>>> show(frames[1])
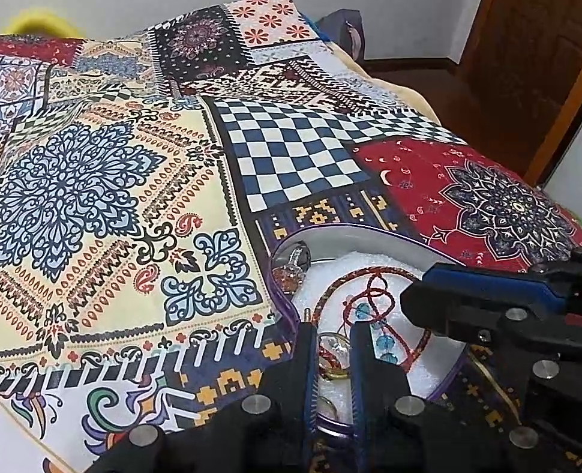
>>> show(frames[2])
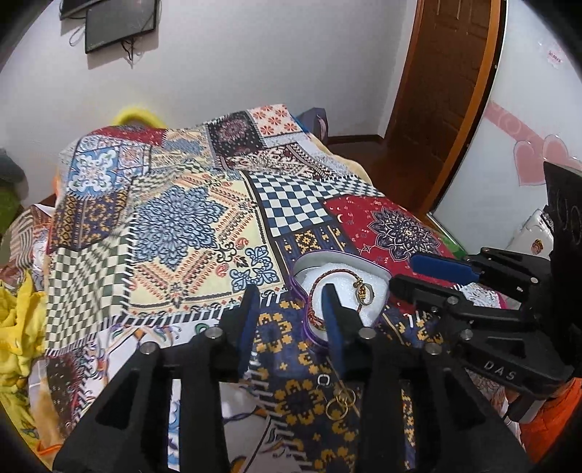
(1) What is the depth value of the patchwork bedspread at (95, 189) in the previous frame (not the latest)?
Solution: 8.1 inches
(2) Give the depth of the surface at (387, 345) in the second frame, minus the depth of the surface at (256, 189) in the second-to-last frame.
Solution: -6.5 inches
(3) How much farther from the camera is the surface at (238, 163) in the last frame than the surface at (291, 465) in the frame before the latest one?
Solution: 17.4 inches
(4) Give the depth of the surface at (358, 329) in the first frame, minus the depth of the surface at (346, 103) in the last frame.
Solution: -56.6 inches
